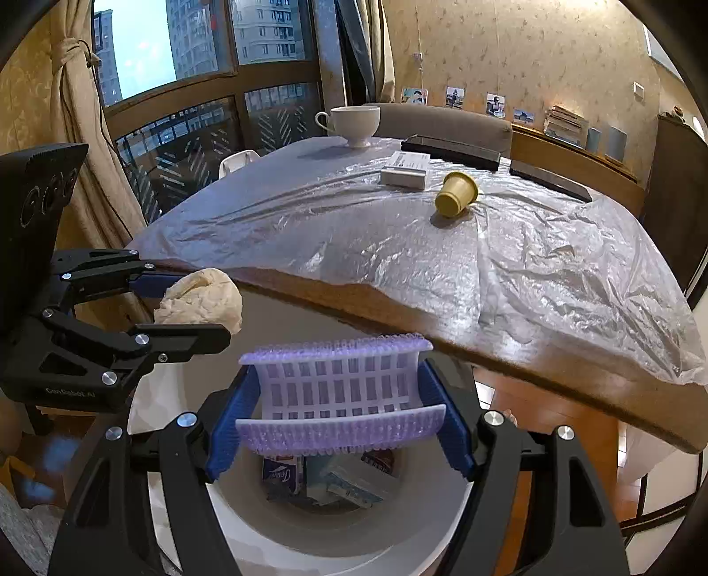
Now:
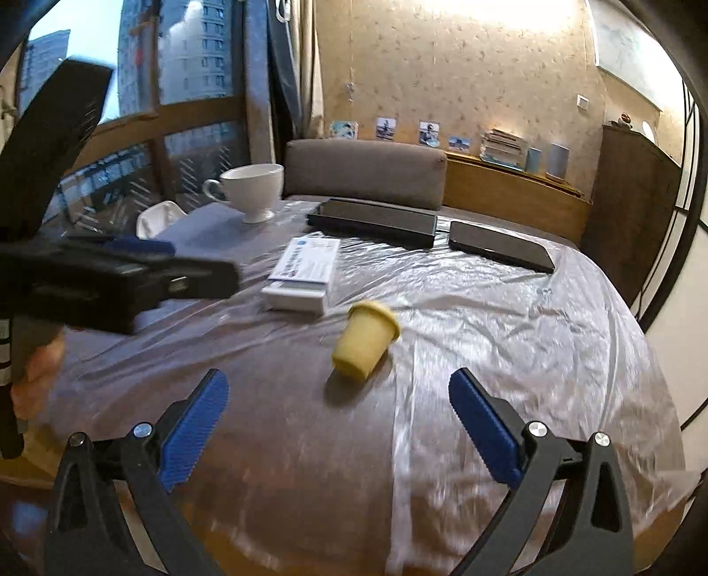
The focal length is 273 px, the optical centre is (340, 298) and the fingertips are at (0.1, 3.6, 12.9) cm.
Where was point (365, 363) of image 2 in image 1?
[458, 200]
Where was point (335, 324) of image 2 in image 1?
[432, 194]
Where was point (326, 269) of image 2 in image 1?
[424, 166]
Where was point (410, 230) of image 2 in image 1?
[481, 157]
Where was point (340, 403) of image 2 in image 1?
[441, 227]
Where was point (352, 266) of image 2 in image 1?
[439, 172]
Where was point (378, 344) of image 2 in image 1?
[467, 195]
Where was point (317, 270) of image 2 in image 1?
[417, 165]
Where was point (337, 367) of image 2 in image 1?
[439, 208]
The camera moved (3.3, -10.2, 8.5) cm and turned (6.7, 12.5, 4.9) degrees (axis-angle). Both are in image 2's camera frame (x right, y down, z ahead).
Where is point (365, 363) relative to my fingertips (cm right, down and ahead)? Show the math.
In image 1: (458, 200)
Lens distortion: too large to triangulate
Depth by eye ≈ 14.9 cm
Right of the camera = (x − centre x) × depth / focal length = (365 − 340) × 14.9 / 273 = 1.4 cm
Down from the camera = (y − centre y) × depth / focal length = (363 − 298) × 14.9 / 273 = 3.5 cm
Offset = (right, down, depth) − fingertips = (1.4, 3.5, 14.9) − (0.1, 3.6, 12.9) = (1.3, -0.1, 2.0) cm
Between the fingers? no
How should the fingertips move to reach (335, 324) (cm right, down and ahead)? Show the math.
In image 1: (432, 194)
Lens distortion: too large to triangulate
Depth by eye ≈ 20.1 cm
Right of the camera = (x − centre x) × depth / focal length = (335 − 340) × 20.1 / 273 = -0.4 cm
Down from the camera = (y − centre y) × depth / focal length = (324 − 298) × 20.1 / 273 = 1.9 cm
Offset = (right, down, depth) − fingertips = (-0.4, 1.9, 20.1) − (0.1, 3.6, 12.9) = (-0.5, -1.7, 7.2) cm
Between the fingers? no
